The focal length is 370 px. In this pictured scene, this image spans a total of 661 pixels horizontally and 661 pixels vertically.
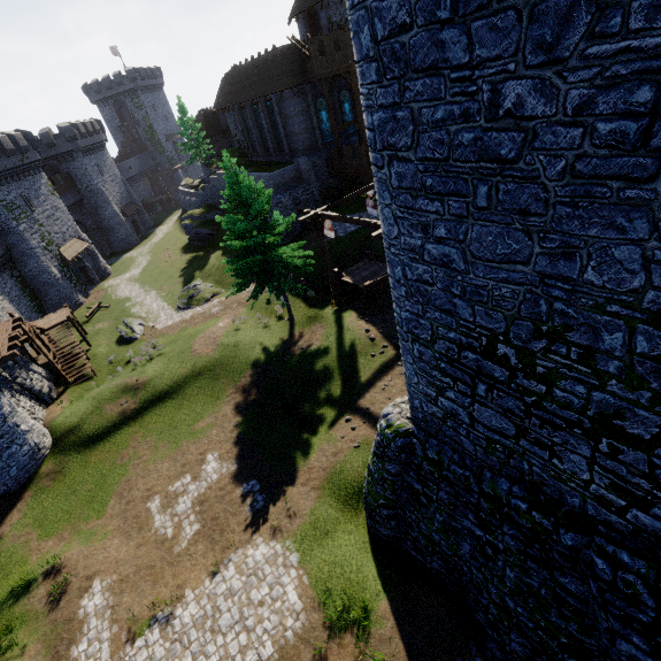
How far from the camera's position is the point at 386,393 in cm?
1790

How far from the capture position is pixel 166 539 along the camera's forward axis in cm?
1475

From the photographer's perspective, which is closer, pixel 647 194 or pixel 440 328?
pixel 647 194

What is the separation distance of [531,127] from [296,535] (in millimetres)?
13849

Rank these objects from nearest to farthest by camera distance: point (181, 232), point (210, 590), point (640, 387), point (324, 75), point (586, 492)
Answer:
point (640, 387), point (586, 492), point (210, 590), point (324, 75), point (181, 232)

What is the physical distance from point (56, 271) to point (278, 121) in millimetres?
28242

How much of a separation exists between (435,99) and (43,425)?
2676 cm

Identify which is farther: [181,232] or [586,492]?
[181,232]

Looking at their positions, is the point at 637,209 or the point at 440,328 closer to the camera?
the point at 637,209

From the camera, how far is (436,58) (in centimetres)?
447

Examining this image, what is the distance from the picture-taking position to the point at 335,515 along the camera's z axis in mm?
13897

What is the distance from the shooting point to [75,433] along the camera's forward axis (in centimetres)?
2063

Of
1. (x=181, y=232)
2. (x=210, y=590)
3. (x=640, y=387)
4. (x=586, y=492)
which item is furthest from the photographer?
(x=181, y=232)

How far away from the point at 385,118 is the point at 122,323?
3473 centimetres

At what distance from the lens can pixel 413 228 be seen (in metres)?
6.19

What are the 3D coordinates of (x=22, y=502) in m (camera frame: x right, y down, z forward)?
(-15.53, 8.68, 17.91)

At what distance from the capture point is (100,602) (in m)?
12.8

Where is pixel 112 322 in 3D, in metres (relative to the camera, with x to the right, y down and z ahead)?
(-20.88, -0.77, 34.27)

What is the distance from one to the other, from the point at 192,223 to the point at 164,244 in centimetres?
818

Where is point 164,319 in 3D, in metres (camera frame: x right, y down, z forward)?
(-14.95, -1.04, 32.54)

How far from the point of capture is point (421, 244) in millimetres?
6240

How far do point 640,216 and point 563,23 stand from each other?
194 cm

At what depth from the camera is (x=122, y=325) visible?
104 ft
